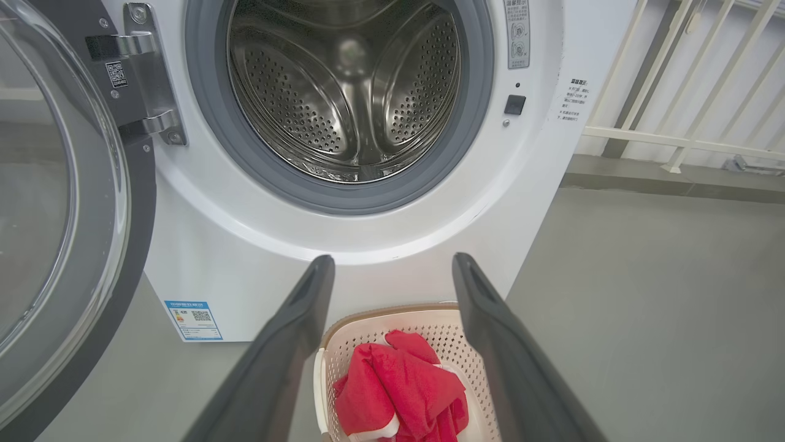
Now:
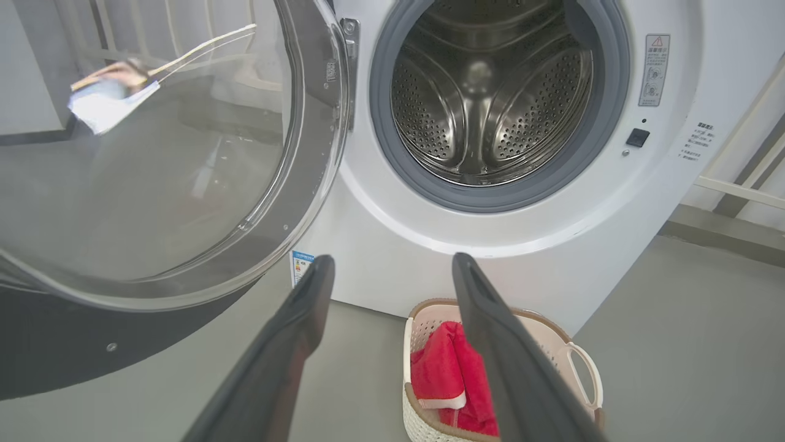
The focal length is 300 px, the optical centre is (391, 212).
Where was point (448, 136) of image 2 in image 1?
[335, 127]
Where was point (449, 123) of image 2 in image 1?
[333, 112]
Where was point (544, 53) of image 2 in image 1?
[415, 23]
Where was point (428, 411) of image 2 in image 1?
out of view
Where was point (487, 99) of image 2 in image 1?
[366, 81]
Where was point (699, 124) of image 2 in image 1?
[572, 80]
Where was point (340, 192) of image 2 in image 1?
[197, 222]
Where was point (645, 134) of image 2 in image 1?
[521, 99]
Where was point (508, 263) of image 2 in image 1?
[416, 260]
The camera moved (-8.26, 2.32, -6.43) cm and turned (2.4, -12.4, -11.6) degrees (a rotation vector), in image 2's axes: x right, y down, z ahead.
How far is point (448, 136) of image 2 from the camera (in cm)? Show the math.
Same point in image 1: (335, 127)
Lens distortion: small
With the camera's turn undone = (335, 127) rotated by (-2.4, 12.4, 11.6) degrees = (417, 138)
Parallax in x = 417 - 448 = -31 px
Pixels from centre = 417 - 391 = 26 px
Depth = (focal length * move right - pixels from centre * move ahead) / parallax = (300 * (-8.26) - 26 * (-6.43)) / (-31) = (-2478 - (-167.18)) / (-31) = -2310.82 / (-31) = 74.5 cm
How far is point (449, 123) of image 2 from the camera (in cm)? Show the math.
Same point in image 1: (333, 112)
Lens distortion: small
With the camera's turn undone = (333, 112) rotated by (-2.4, 12.4, 11.6) degrees = (418, 124)
Parallax in x = 418 - 449 = -31 px
Pixels from centre = 418 - 391 = 27 px
Depth = (focal length * move right - pixels from centre * move ahead) / parallax = (300 * (-8.26) - 27 * (-6.43)) / (-31) = (-2478 - (-173.61)) / (-31) = -2304.39 / (-31) = 74.3 cm
